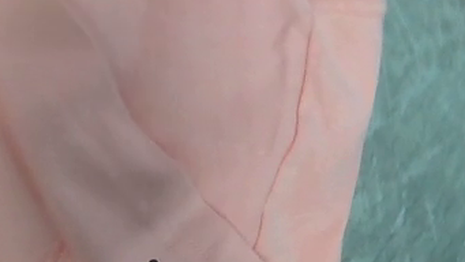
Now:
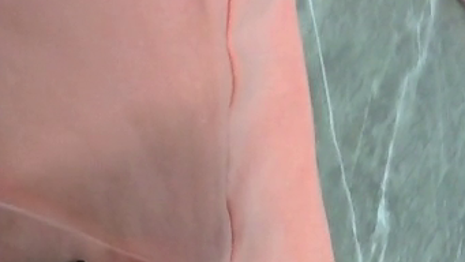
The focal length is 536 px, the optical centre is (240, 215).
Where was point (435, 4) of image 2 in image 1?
out of view
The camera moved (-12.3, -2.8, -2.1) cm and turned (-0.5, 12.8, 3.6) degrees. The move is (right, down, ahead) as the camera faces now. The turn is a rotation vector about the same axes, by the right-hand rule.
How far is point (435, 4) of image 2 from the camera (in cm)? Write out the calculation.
Same point in image 1: out of view, so can't triangulate
Depth ≈ 31.4 cm
